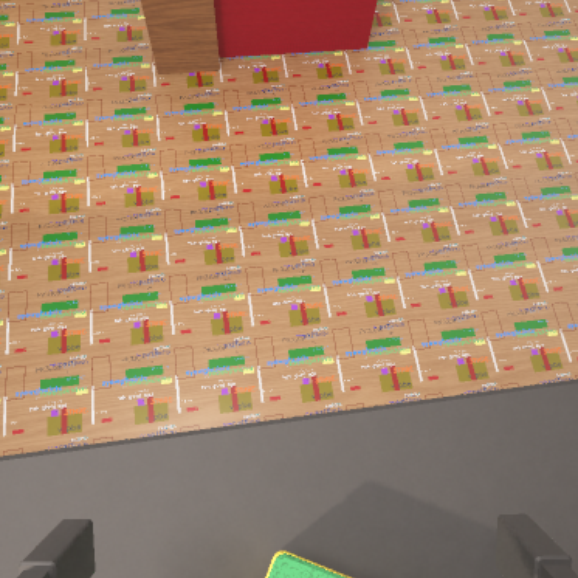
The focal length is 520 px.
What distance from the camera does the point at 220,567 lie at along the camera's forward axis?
0.161 meters

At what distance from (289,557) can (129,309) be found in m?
0.974

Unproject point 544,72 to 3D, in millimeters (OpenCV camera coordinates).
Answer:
(659, -552, 1391)

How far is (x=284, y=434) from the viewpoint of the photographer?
18.1 cm

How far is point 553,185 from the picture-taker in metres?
1.241

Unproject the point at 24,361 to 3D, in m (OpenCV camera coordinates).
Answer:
(-0.515, 0.144, 1.003)

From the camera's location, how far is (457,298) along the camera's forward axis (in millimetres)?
1103

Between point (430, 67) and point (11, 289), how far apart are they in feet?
3.687

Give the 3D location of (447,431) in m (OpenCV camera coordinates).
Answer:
(0.058, 0.052, 0.184)

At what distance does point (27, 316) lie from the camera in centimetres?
104.3

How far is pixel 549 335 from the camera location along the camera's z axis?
1076mm

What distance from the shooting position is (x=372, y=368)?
3.373ft

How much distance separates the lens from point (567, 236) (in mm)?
1183

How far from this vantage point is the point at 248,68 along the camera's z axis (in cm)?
134.7
